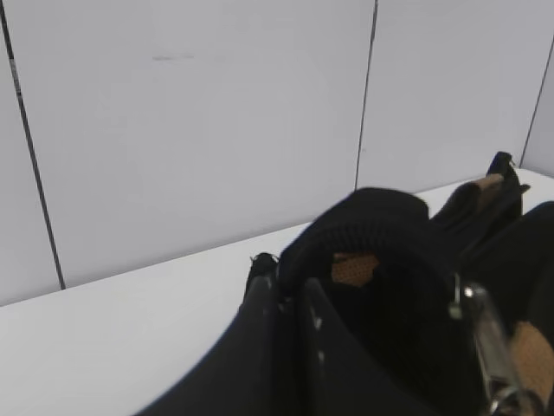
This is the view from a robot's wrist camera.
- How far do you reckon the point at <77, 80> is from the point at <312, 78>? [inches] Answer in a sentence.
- The 3D distance between the point at <77, 80> and the point at <312, 78> comes to 9.8 inches.
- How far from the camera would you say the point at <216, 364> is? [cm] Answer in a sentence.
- In this image, the depth of the point at <216, 364> is roughly 7.4 centimeters.
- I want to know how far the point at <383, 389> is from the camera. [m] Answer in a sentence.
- Measured from the camera, the point at <383, 389> is 0.068 meters away.
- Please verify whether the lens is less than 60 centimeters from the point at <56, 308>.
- yes
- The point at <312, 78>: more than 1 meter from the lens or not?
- no
